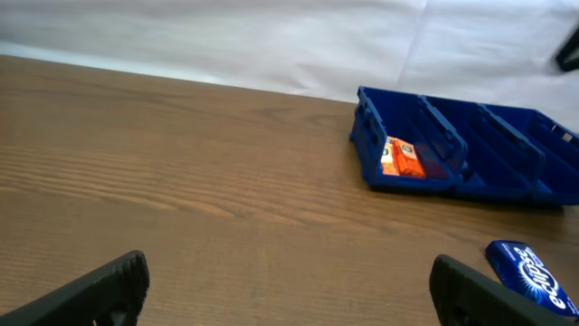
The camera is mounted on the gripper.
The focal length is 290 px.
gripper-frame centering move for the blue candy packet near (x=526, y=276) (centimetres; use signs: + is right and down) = (21.3, 13.6)
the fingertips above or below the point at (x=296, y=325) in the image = above
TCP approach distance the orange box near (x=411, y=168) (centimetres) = 28.3
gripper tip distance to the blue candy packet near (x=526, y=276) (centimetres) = 28.6
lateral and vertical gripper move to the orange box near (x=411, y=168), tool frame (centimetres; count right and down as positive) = (15.1, 10.5)
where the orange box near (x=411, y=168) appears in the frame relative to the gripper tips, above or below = above
